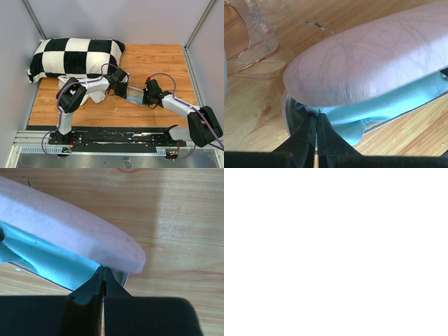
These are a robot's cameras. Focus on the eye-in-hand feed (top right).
**How far is the blue cloth at (384,111) located from the surface at (259,136)?
a) 0.04 m b) 0.09 m c) 0.06 m**
b)

**Estimate the real-world distance between the surface at (277,110) and the surface at (388,67).
a) 0.15 m b) 0.05 m c) 0.27 m d) 0.08 m**
d)

**Distance from camera to the blue cloth at (384,111): does it exceed 0.4 m?
a) No b) Yes**
a)

**Estimate depth: the surface at (277,110).
a) 0.15 m b) 0.22 m c) 0.50 m d) 0.33 m**
a)

**The surface at (388,67) and the surface at (289,28): which is further from the camera?
a) the surface at (388,67) b) the surface at (289,28)**
b)

**What is the depth value of the surface at (331,20)?
a) 0.14 m b) 0.25 m**
a)

**The surface at (259,136) — depth?
a) 0.07 m b) 0.15 m**
b)

